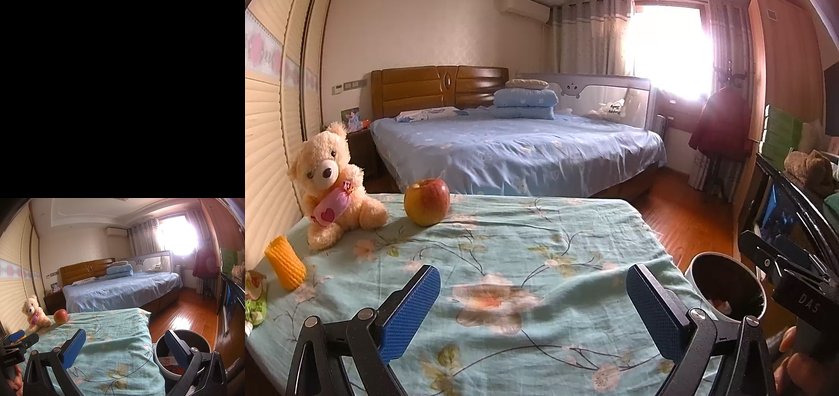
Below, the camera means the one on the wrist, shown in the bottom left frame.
> what is distance of the pale green floral cloth at [116, 344] to the camera
1) 0.133 m
2) 0.270 m
2) 0.270 m
> what is distance of the round bin at [159, 353] to the camera
1) 1.224 m
2) 0.266 m
3) 0.571 m
2) 0.266 m
> what is distance of point [93, 284] to the camera
1) 0.980 m
2) 1.605 m
2) 1.605 m
> what is distance of the wooden floor at [184, 314] to the camera
1) 0.713 m
2) 1.161 m
2) 1.161 m
> what is distance of point [134, 306] to the camera
1) 0.873 m
2) 0.552 m
3) 2.184 m
4) 1.380 m
1) 0.873 m
